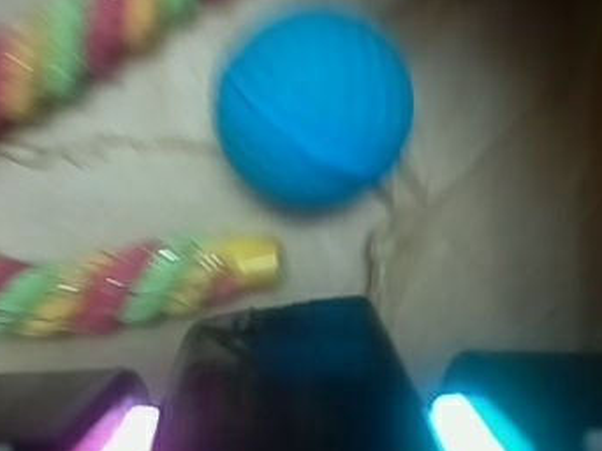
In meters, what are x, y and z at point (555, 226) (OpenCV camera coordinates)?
(0.061, 0.000, 0.140)

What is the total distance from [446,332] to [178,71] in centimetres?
8.8

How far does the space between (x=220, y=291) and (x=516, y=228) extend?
7.1 cm

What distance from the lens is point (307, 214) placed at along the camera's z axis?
0.14 m

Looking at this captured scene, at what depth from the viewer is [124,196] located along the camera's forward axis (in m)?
0.13

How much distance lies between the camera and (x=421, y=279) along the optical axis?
0.14 meters

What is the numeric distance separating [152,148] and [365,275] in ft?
0.19

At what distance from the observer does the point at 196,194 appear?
0.14 metres

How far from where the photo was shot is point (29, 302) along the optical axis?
12.2 centimetres

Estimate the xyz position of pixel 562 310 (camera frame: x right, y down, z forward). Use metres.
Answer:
(0.063, 0.021, 0.141)

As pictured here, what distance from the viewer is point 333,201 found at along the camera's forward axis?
0.11m

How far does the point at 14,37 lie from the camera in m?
0.12

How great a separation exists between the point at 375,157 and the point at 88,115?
68mm

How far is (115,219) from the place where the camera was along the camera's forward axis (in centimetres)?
13.3

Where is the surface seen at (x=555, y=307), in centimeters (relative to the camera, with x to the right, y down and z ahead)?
(6.1, 2.0, 14.1)

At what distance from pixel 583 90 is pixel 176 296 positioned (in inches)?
4.14

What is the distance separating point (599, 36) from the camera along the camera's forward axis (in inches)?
5.18
